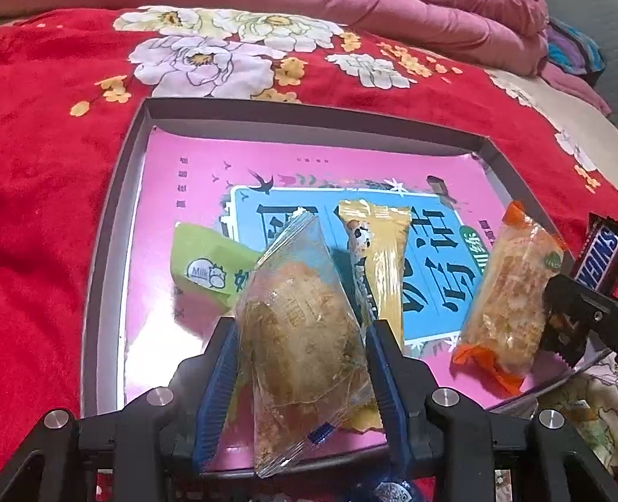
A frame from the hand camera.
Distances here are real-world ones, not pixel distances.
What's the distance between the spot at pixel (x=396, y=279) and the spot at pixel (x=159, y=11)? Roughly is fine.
Approximately 0.47 meters
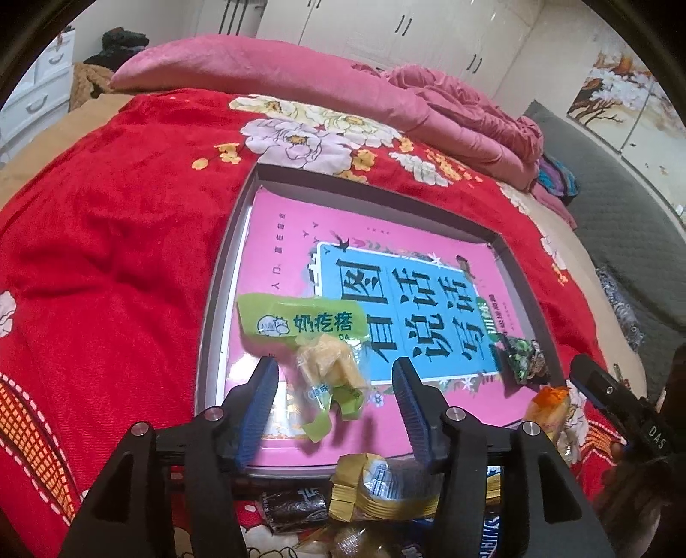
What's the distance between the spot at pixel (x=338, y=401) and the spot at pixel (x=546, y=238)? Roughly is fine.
Approximately 0.58 meters
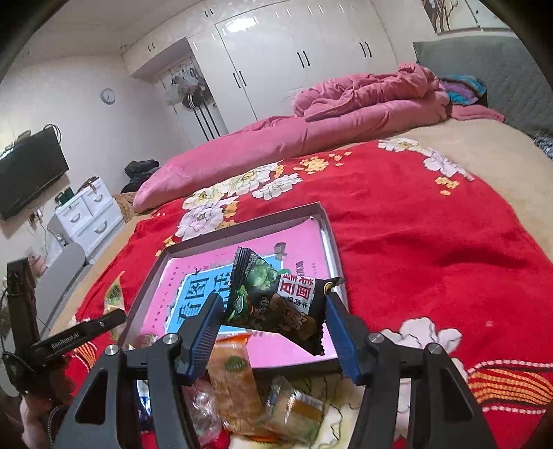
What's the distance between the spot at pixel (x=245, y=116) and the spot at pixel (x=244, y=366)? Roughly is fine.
Approximately 2.72 meters
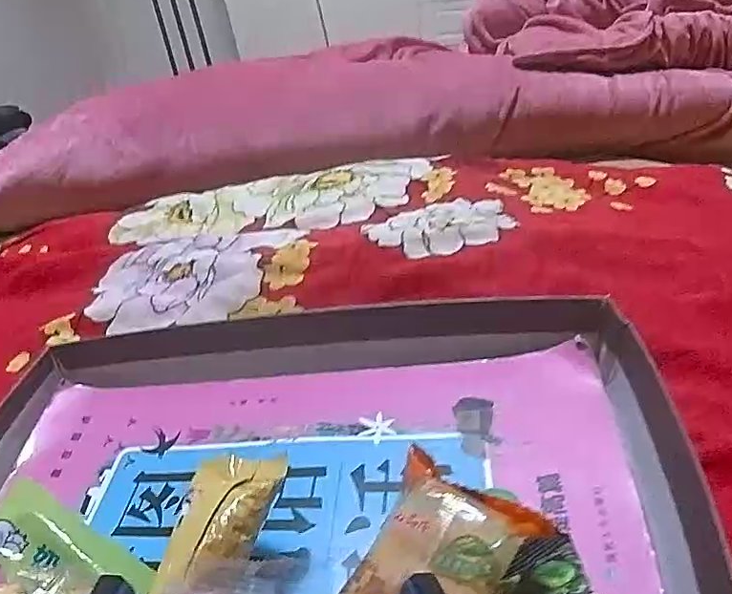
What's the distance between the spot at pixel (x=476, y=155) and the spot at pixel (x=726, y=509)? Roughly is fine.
Approximately 0.48 meters
